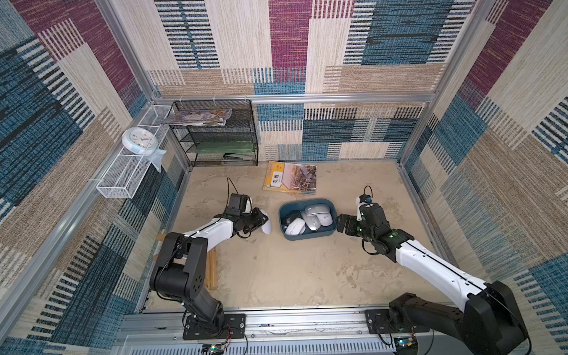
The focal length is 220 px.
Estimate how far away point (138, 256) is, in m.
0.85
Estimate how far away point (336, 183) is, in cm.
114.4
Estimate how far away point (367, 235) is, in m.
0.69
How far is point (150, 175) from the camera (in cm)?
93.5
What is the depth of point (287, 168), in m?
1.19
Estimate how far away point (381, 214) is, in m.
0.65
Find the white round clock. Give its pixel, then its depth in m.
(137, 140), 0.761 m
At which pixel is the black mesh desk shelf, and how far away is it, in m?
(224, 133), 1.129 m
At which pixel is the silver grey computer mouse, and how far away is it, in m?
(313, 210), 0.992 m
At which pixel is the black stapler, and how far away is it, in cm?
(227, 156), 111.2 cm
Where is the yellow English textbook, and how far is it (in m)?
(296, 178), 1.145 m
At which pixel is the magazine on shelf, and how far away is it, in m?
(218, 117), 0.887 m
